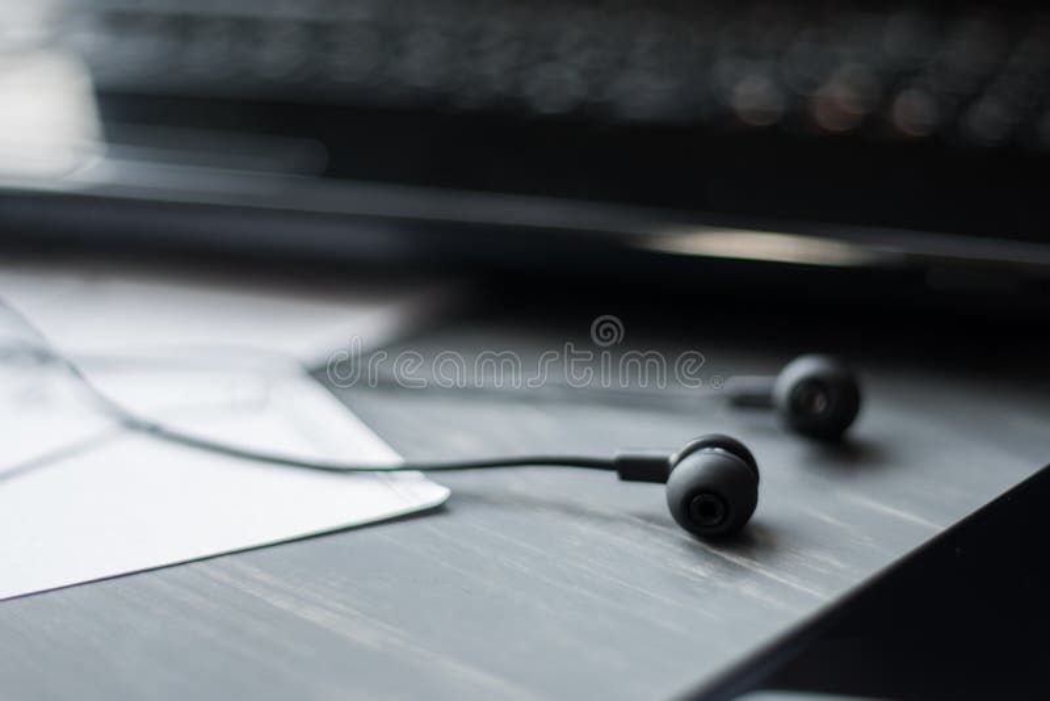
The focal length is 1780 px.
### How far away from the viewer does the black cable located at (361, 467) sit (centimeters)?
About 24.9 centimeters

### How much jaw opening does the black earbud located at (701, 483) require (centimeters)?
About 1.3 centimeters

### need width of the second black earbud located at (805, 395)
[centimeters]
About 1.1 centimeters

